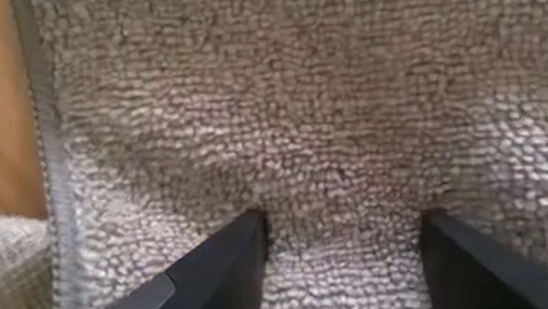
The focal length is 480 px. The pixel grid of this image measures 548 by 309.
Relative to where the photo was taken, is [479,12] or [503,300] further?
[479,12]

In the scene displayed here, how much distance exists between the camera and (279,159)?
0.329ft

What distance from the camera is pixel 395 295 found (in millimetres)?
98

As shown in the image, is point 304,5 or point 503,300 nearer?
point 503,300

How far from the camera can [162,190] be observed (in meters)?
0.102

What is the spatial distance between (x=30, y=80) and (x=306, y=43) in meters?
0.056

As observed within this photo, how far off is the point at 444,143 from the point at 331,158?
24mm

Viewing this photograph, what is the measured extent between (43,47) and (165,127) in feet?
0.095

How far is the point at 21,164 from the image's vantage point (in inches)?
3.88

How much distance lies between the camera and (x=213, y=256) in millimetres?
81

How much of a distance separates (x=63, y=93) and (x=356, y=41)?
0.061m

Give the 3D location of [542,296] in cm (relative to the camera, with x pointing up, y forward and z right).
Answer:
(-2.0, 6.5, 3.8)

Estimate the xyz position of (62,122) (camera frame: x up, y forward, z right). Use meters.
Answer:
(0.007, 0.100, -0.044)

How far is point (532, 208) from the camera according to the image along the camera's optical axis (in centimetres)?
9.4

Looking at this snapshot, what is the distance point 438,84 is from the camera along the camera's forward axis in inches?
3.88

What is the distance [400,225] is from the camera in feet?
0.331

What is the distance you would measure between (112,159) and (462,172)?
0.241ft

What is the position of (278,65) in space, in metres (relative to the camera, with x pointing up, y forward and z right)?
(0.019, 0.100, 0.001)

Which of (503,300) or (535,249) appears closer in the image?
(503,300)

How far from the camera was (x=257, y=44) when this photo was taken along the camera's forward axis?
3.92 inches
